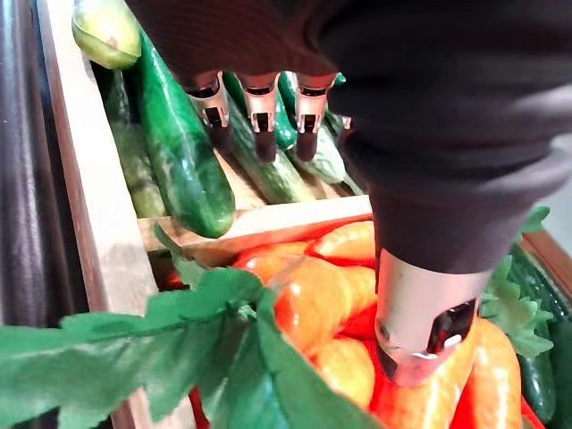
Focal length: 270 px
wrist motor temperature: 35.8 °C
3 centimeters — is the spot at pixel (308, 368) closer than that to the camera? (Y/N)

N

Could you estimate how far the spot at pixel (26, 389) is from the camera, in centimetres? Just the number.

6.3

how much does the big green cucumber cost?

Can't tell the price from the photo.

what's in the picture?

A dark robotic hand with metallic joints reaches over a wooden crate holding green cucumbers and shiny orange produce, with green leaves in front.

whether the carrots located at (313, 296) is farther from the viewer than the spot at pixel (197, 324)
(Y/N)

Y

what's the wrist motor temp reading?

The wrist motor is reading 35.8 °C.

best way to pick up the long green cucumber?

Grip gently around the middle.

